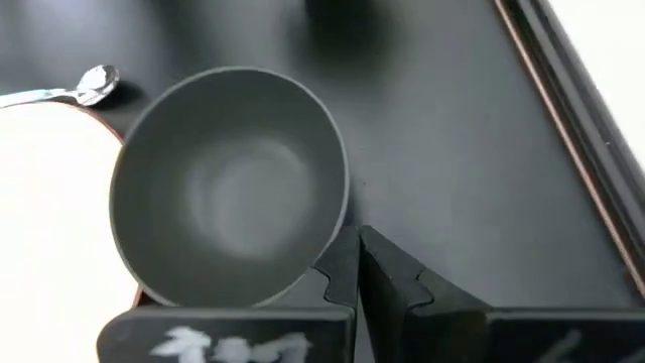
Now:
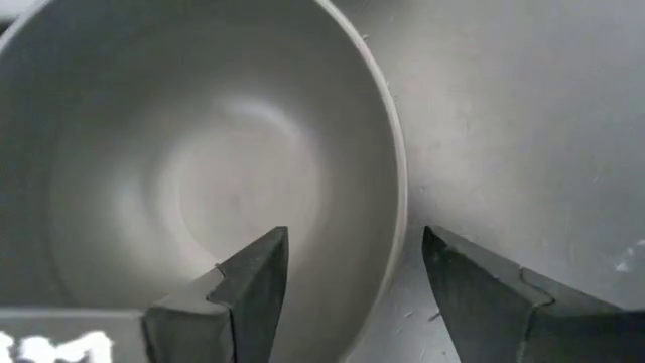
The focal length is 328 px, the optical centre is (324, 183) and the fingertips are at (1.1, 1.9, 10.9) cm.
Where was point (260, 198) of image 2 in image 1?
[272, 206]
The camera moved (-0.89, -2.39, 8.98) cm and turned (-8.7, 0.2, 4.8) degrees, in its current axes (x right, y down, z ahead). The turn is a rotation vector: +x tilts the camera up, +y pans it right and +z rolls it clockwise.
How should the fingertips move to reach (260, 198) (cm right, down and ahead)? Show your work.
Match in image 1: (272, 206)
Lens distortion: small
Corrected for the turn = (272, 206) rotated by (8.7, -0.2, -4.8) degrees = (271, 160)
Disparity in y = 160 - 198 = -38 px
Pixels from centre = 160 - 183 = -23 px
Depth = (focal length * move down - pixels from centre * move ahead) / disparity = (328 * (-2.39) - (-23) * 8.98) / (-38) = (-783.92 - (-206.54)) / (-38) = -577.38 / (-38) = 15.2 cm
Right of the camera = (x - centre x) * depth / focal length = (260 - 324) * 15.2 / 328 = -3.0 cm
Down from the camera = (y - centre y) * depth / focal length = (198 - 183) * 15.2 / 328 = 0.7 cm
From the fingertips = (right, down, depth) - fingertips = (-3.0, 0.7, 15.2) - (1.1, 1.9, 10.9) = (-4.1, -1.2, 4.3) cm
Between the fingers? no
